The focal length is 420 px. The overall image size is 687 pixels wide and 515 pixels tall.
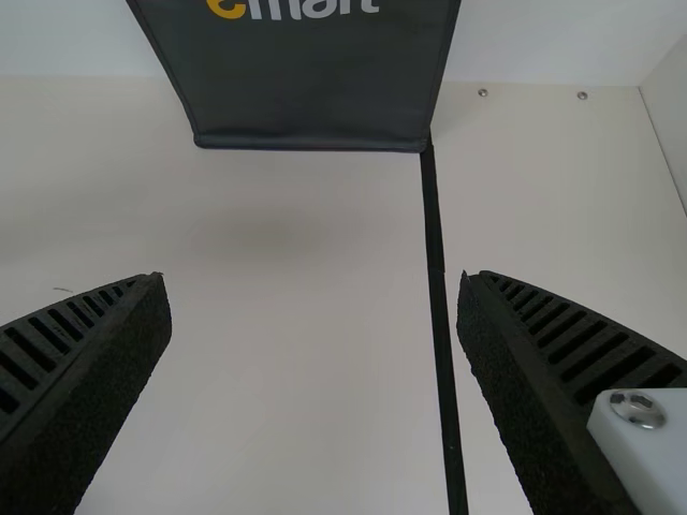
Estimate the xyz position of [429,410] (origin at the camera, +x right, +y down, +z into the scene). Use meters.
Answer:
(0.083, 0.150, 0.410)

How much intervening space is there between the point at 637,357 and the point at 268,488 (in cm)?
38.1

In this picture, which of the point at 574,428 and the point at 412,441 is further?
the point at 412,441

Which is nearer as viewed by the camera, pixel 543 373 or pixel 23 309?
pixel 543 373

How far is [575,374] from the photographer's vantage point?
7.6cm

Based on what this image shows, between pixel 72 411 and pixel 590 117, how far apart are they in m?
0.66

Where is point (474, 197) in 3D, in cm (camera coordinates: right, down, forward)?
(15.9, -7.2, 51.2)

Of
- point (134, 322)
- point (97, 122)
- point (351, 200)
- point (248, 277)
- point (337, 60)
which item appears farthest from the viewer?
point (97, 122)

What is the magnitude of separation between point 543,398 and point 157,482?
416mm

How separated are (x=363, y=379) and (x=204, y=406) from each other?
0.16 m

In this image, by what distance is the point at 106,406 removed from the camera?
0.269 ft

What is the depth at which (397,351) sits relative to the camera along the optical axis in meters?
0.43

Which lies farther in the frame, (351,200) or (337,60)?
(351,200)

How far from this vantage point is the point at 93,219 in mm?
497

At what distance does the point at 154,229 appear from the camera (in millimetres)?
492

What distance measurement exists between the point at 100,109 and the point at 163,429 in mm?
432

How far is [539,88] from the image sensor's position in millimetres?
589

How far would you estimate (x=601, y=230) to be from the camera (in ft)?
1.62

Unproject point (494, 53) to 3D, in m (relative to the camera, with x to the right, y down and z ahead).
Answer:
(0.198, -0.270, 0.553)

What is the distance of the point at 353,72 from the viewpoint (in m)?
0.44

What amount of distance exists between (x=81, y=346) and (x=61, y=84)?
667 mm

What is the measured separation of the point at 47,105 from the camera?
57.1 cm

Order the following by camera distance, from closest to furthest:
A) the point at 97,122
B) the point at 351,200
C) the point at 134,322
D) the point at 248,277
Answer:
the point at 134,322 → the point at 248,277 → the point at 351,200 → the point at 97,122
